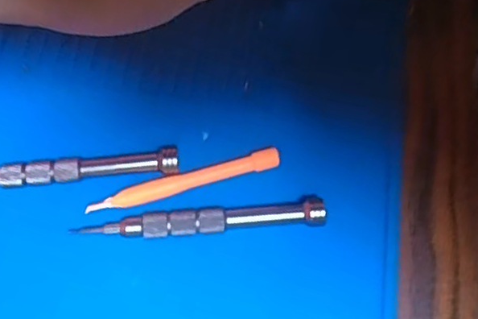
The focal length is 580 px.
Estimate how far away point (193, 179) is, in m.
0.243
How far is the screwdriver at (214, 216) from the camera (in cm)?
23.8
